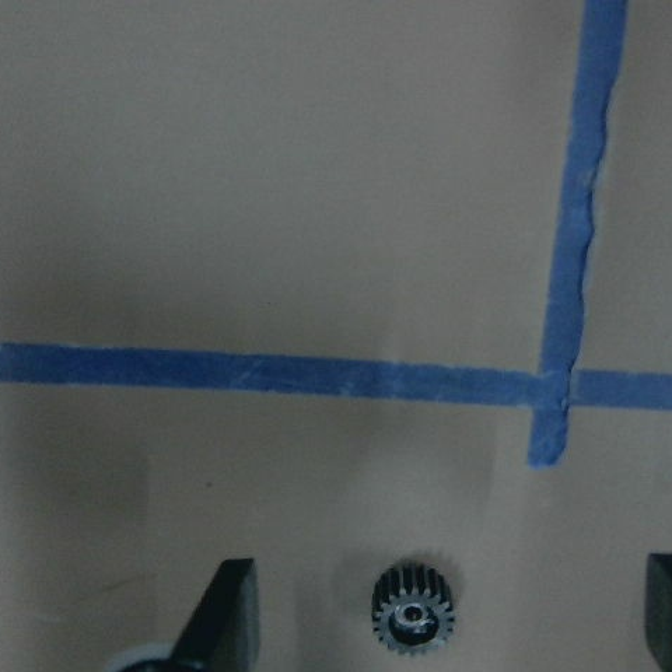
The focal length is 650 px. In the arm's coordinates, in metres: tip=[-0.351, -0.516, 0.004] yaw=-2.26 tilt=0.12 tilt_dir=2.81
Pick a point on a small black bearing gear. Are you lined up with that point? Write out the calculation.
Small black bearing gear: at (413, 619)
Where the gripper would land: (441, 538)
Error right in the picture ≈ -0.008 m
Error up in the picture ≈ -0.021 m
Picture right, in the arm's axes = (cos(yaw), sin(yaw)) = (cos(-2.26), sin(-2.26)) = (-0.636, -0.772)
Picture up, in the arm's axes = (-sin(yaw), cos(yaw)) = (0.772, -0.636)
Move = error right * picture right + error up * picture up = -0.008 * (-0.636, -0.772) + (-0.021) * (0.772, -0.636) = (-0.011, 0.020) m
New position = tip + move = (-0.351, -0.516) + (-0.011, 0.020) = (-0.362, -0.496) m
Length of the move = sqrt((-0.011)^2 + 0.020^2) = 0.023 m
Lined up (within 0.02 m)? 0.023 >= 0.02, so no
